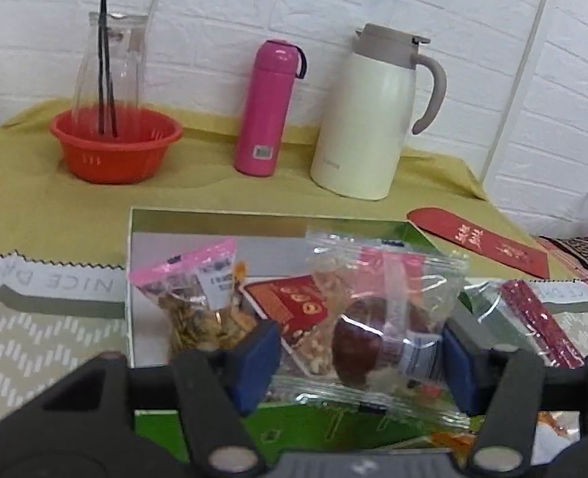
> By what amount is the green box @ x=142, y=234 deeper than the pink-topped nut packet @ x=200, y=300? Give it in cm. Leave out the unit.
8.8
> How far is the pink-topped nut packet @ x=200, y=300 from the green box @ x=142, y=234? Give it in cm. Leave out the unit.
12.1
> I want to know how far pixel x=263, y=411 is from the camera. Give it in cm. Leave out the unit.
21.9
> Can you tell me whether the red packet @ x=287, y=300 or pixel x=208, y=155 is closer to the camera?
red packet @ x=287, y=300
